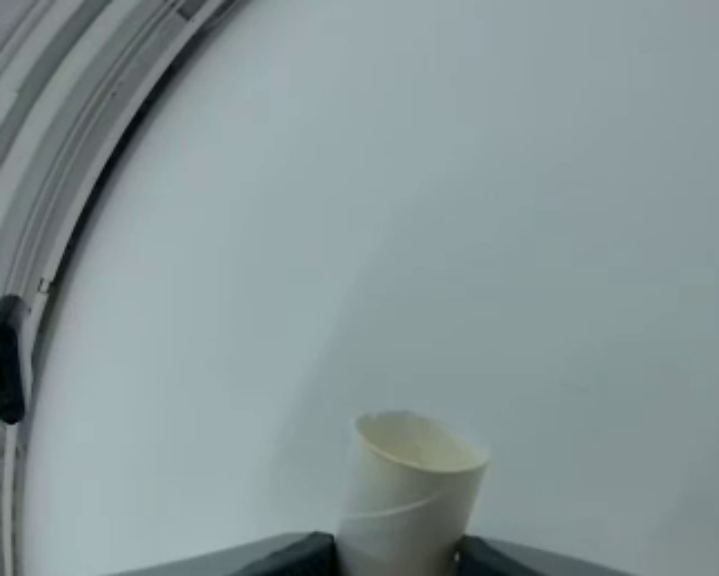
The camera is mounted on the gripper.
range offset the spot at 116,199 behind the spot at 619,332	879 mm
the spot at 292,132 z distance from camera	518 mm
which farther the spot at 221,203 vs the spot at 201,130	the spot at 201,130
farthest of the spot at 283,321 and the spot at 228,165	the spot at 228,165
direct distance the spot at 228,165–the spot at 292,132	155 mm
